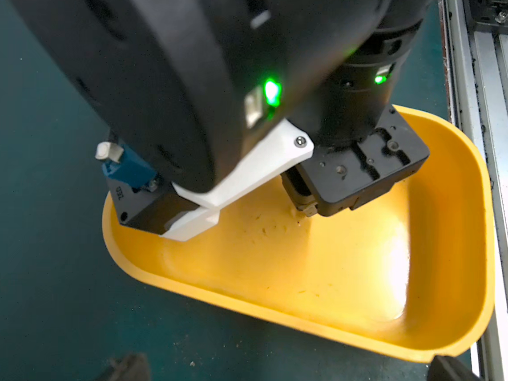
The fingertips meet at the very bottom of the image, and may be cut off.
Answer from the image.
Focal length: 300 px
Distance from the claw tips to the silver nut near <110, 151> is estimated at 10 cm.
